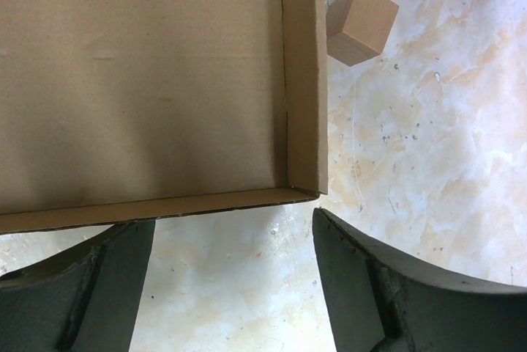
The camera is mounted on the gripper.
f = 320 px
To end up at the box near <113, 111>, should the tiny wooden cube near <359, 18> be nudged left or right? Left
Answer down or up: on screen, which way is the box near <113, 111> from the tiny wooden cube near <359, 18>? Down
